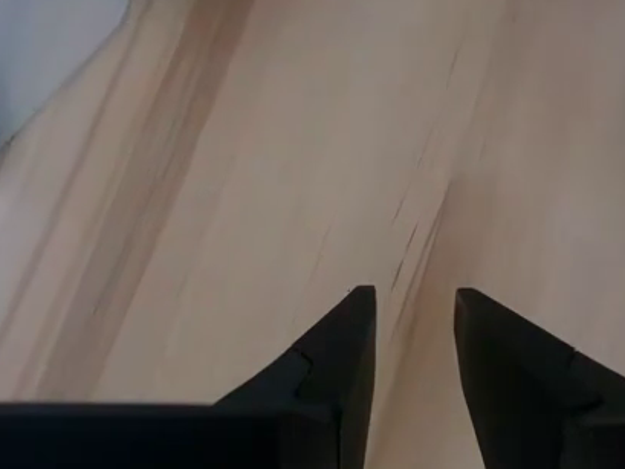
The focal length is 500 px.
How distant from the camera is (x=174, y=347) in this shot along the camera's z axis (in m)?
0.211

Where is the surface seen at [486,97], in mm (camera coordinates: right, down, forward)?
(74, -59, 202)

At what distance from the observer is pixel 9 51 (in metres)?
0.253

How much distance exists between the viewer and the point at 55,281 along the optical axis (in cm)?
22.8

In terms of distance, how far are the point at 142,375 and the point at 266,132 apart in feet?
0.372

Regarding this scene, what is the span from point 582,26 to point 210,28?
16.7 cm

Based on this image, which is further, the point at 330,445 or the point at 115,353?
the point at 115,353

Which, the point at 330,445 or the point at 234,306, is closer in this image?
the point at 330,445

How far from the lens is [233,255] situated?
213 millimetres

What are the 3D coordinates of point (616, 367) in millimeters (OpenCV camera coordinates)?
(115, 51, 174)

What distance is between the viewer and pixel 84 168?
235mm

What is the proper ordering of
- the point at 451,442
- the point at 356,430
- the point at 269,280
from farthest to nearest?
1. the point at 269,280
2. the point at 451,442
3. the point at 356,430

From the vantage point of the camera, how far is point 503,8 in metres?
0.207

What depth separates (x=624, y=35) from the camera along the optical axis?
194 millimetres

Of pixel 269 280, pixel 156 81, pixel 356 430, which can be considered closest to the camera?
pixel 356 430

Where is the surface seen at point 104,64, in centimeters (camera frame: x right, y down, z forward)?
(-9.6, -7.9, 24.3)

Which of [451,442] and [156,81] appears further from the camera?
[156,81]

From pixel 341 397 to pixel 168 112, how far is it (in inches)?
7.79

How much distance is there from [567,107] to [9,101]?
252 millimetres

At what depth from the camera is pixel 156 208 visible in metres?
0.224

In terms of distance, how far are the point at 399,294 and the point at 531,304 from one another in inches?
2.03

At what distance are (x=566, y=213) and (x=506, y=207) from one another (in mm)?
24

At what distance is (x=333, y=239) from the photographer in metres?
0.205
